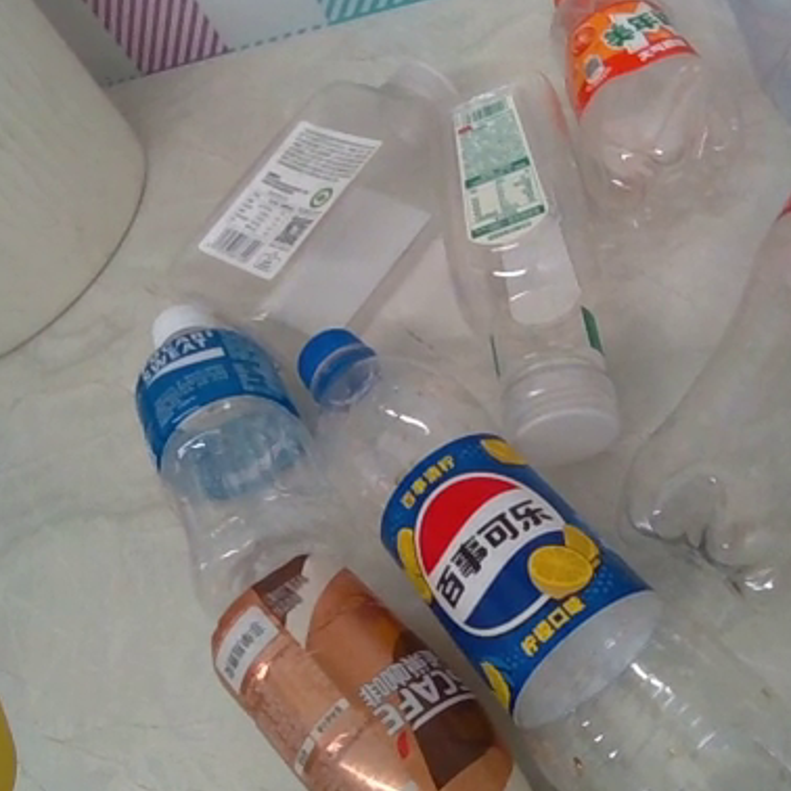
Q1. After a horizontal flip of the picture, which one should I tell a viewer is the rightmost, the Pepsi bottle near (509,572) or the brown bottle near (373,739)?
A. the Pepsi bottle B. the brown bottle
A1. B. the brown bottle

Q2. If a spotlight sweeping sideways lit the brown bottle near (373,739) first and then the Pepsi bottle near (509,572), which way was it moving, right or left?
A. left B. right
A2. B. right

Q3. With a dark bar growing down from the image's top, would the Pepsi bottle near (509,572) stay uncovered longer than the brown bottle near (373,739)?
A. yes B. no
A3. B. no

